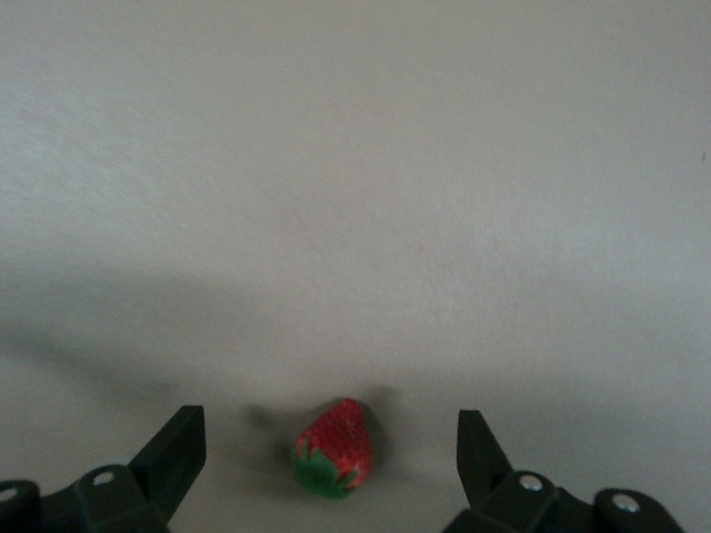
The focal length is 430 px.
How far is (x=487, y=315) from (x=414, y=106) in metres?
0.100

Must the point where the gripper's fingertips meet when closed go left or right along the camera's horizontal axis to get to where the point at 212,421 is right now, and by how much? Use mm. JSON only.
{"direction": "left", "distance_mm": 50}

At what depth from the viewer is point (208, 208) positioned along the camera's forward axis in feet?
0.588

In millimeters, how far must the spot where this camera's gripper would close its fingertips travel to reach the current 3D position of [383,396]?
32

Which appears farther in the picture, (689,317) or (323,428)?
(689,317)

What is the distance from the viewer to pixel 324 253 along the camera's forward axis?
185mm

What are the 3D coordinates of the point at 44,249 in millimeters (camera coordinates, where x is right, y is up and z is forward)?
(-125, 9, 170)

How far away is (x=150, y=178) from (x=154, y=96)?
0.114ft

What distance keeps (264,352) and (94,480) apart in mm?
83

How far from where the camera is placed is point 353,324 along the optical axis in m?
0.186

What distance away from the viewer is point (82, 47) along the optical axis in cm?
17.5

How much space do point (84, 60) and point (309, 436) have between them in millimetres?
177

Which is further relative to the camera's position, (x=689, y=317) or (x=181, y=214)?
(x=689, y=317)

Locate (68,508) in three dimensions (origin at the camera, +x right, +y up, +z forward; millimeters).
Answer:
(-68, -55, 100)

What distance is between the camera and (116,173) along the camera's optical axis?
17.5 centimetres

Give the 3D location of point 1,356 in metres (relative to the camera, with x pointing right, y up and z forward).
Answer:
(-0.140, -0.034, 0.167)

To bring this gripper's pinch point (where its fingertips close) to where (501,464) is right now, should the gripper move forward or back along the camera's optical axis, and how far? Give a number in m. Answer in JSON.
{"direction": "back", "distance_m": 0.048}

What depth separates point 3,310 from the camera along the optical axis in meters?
0.168

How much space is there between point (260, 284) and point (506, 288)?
0.109m

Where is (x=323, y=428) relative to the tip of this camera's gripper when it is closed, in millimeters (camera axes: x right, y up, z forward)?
(-4, 0, 5)

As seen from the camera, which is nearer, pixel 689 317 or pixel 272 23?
pixel 272 23

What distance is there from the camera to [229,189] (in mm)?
181

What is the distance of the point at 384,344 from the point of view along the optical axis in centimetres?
18.7

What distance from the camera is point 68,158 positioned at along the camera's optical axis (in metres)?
0.173

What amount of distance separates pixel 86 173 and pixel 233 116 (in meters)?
0.064
